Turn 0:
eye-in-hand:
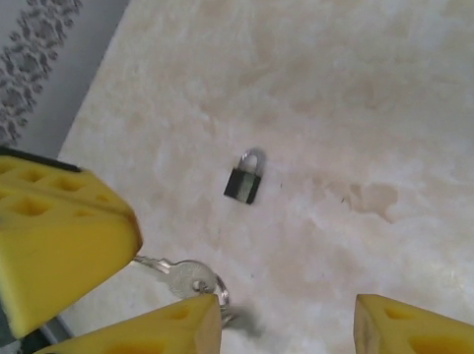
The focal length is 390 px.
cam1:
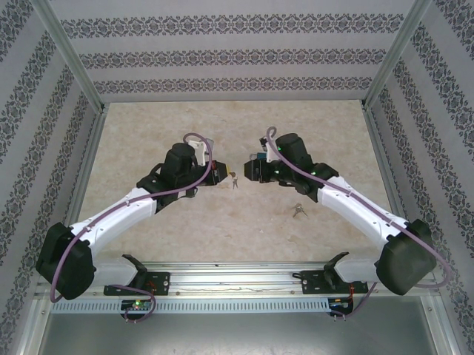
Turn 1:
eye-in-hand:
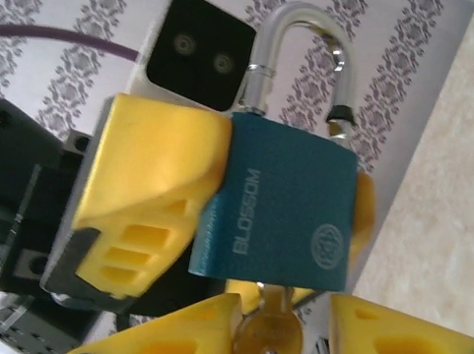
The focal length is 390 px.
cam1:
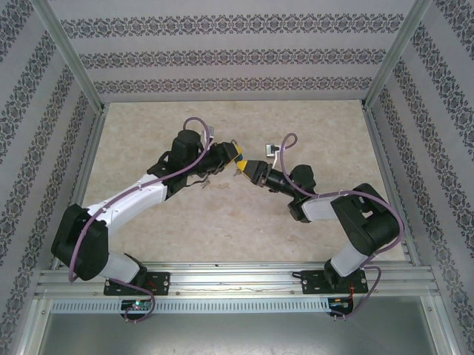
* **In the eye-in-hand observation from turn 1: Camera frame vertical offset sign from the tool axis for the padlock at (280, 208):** Up.
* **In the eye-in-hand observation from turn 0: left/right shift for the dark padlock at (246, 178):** 3.5 cm left.
